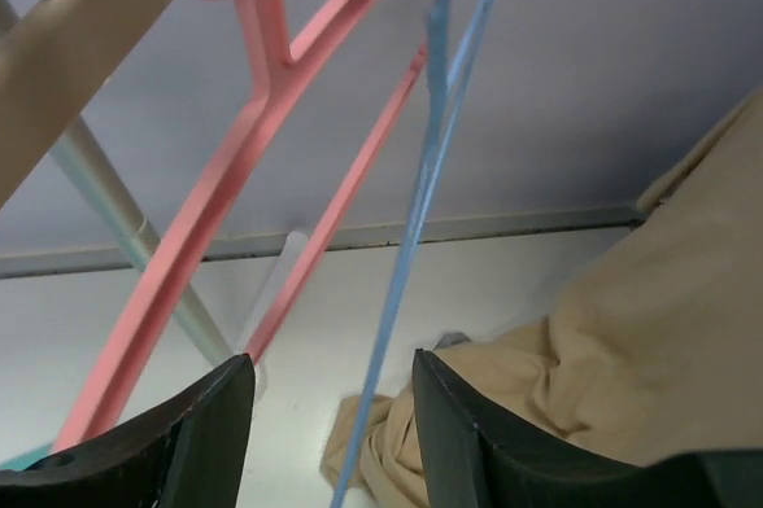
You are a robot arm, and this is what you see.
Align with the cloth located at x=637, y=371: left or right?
Right

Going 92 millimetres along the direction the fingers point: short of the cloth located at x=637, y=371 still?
Yes

